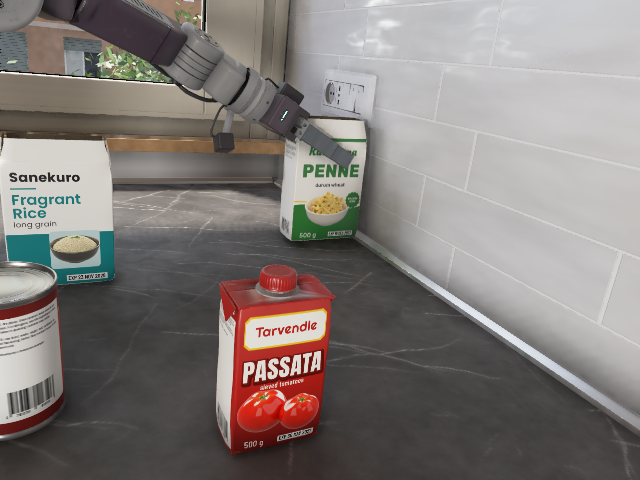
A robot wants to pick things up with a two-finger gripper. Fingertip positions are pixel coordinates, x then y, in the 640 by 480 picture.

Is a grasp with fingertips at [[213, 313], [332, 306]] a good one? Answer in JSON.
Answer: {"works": true}

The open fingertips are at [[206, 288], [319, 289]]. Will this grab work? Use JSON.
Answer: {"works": false, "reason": "slips"}

